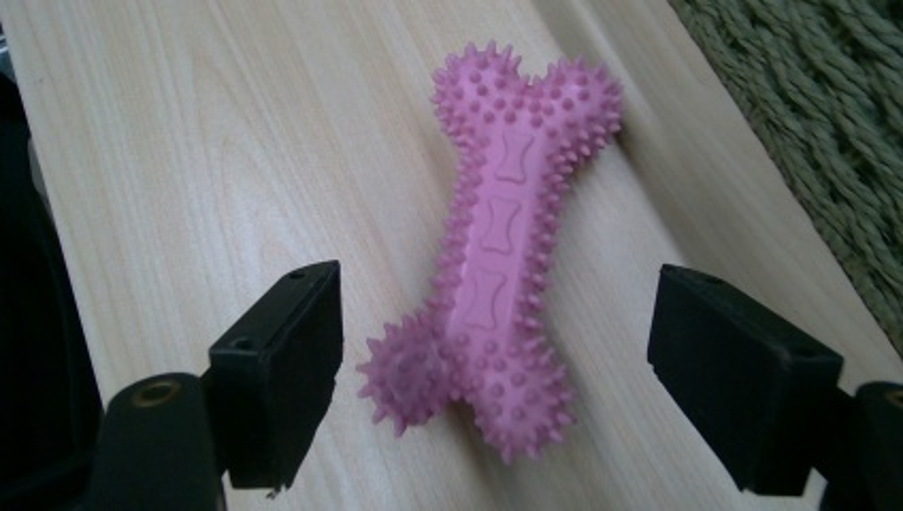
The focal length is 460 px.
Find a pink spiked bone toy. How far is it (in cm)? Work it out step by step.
Position in the image: (529, 126)
Opposite edges: (464, 398), (527, 76)
Apparent size = sqrt((527 - 464)**2 + (398 - 76)**2) = 328 px
Actual size ~ 9.6 cm
Distance = focal length * actual size / apparent size = 460 * 9.6 / 328 = 13.5 cm
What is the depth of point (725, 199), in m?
0.152
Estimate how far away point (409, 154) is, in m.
0.164
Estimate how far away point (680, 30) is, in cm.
16.6
